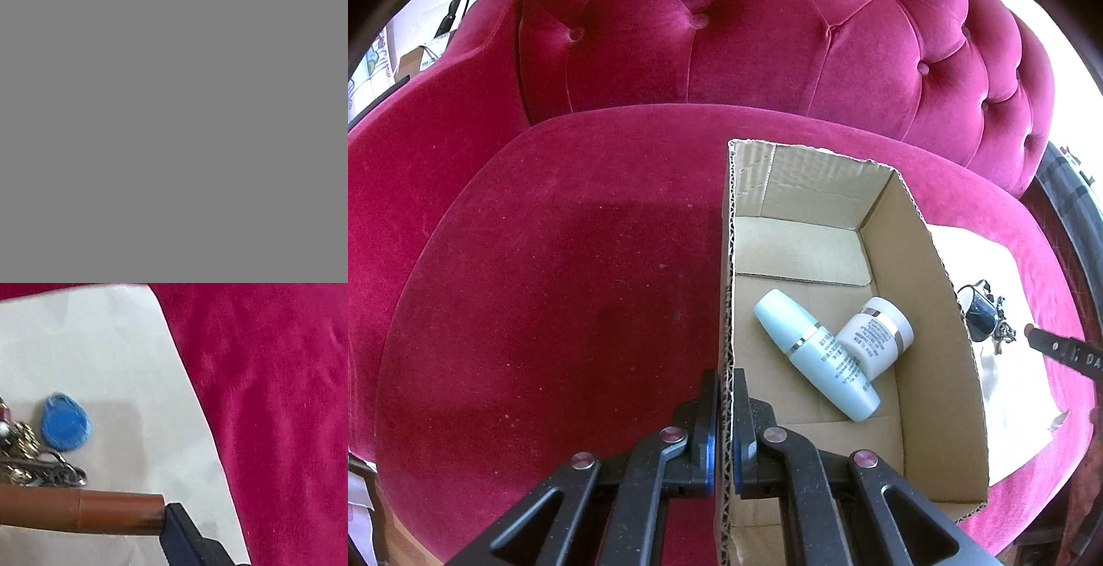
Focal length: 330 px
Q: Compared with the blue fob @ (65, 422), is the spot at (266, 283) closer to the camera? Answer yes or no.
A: No
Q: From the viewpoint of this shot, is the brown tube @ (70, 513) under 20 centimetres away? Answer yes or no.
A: Yes
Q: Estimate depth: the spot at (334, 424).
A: 22.2 centimetres
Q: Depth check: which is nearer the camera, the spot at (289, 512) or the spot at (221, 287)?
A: The spot at (289, 512)
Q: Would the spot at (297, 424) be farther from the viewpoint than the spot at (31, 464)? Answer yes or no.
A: Yes
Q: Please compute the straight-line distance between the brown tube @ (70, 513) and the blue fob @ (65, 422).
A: 7.0 centimetres
